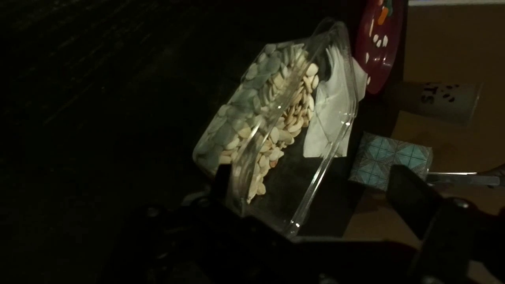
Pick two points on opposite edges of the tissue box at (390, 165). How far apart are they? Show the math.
True size ~ 9.8 cm
Edges: (385, 190), (397, 140)
Apparent size = sqrt((397 - 385)**2 + (190 - 140)**2) = 51 px
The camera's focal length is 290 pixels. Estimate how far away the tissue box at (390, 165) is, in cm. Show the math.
Depth = focal length * true size / apparent size = 290 * 9.8 / 51 = 55.7 cm
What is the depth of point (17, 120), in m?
0.135
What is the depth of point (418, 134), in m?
0.798
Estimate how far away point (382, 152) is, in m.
0.567
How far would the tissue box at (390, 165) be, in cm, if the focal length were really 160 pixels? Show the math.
Depth = focal length * true size / apparent size = 160 * 9.8 / 51 = 30.7 cm
